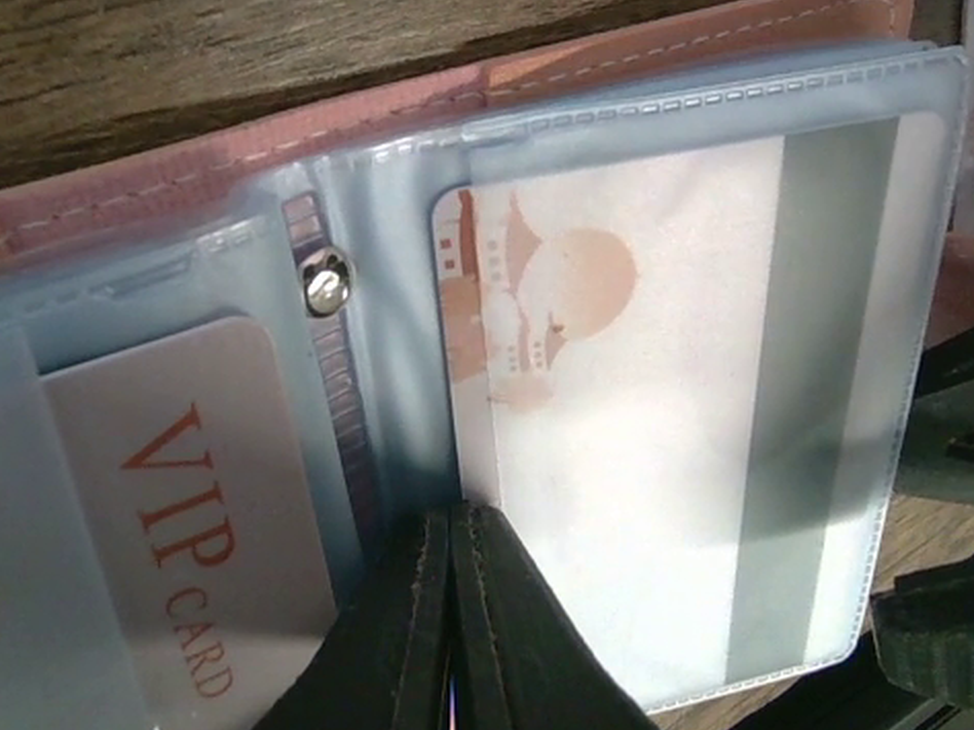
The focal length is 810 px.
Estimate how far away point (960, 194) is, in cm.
12.2
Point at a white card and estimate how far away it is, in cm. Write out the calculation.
Pixel: (175, 424)
Opposite edges: (105, 570), (311, 505)
Apparent size = √((311 - 105)² + (570 - 505)²) = 216 px
Physical size ≈ 1.7 cm
Distance from the camera = focal length · physical size / apparent size = 810 · 1.7 / 216 = 6.4 cm
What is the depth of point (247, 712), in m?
0.07
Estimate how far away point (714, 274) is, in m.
0.08
